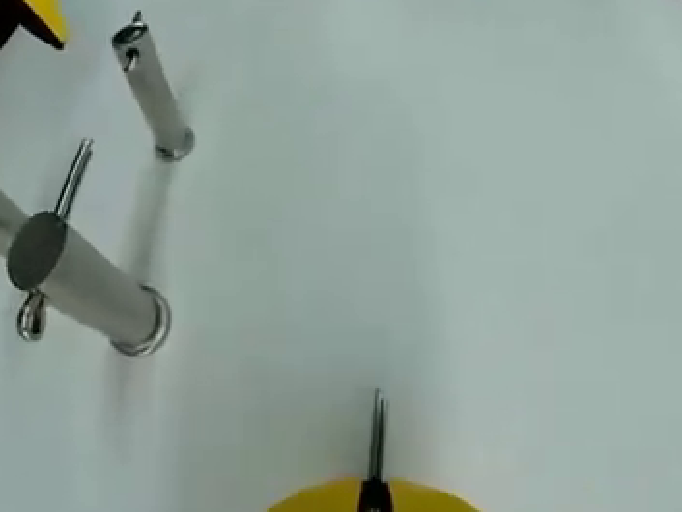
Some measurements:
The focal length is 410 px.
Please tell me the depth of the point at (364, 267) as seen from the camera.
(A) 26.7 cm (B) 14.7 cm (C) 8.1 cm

(B)

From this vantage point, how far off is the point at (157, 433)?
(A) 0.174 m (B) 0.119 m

(B)

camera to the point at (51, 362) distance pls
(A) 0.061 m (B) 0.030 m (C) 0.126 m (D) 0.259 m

(C)

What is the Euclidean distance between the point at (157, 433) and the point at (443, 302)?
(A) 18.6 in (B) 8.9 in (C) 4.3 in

(C)

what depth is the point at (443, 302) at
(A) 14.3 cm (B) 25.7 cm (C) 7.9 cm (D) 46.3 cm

(A)

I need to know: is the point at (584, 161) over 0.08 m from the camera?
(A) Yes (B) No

(A)

